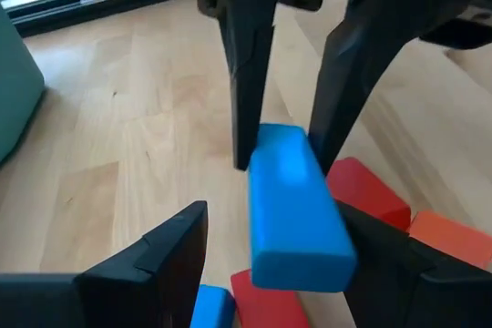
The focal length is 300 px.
| the blue block at (302, 251) distance to camera | 7 centimetres |
